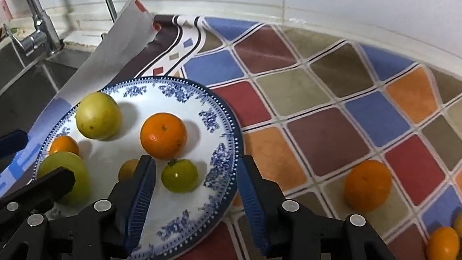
[request] So that the arms' paths don't cross, which object should the left-hand arm in the image handle, the green fruit seen at (x=178, y=177) or the yellow fruit seen at (x=98, y=114)?
[reply] The yellow fruit
[request] Suppose the orange seen at (x=164, y=135) and the sink tap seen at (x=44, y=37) traded spots. Would the orange seen at (x=164, y=135) then be farther from the camera than the sink tap?
[reply] Yes
[request] If the items were numbered upward starting from the bottom of the picture, which of the orange seen at (x=164, y=135) or the sink tap gets the smaller number?
[reply] The orange
[request] In the camera's view, should the gripper head right or left to get from the green fruit seen at (x=178, y=177) to the yellow fruit seen at (x=98, y=114)?
[reply] Left
[request] If the two objects switched spots, which would shift left in the camera's view, the sink tap or the orange seen at (x=164, y=135)?
[reply] The orange
[request] If this photo were flipped left-to-right, would the orange seen at (x=164, y=135) appear to the right or left of the sink tap?
[reply] Left
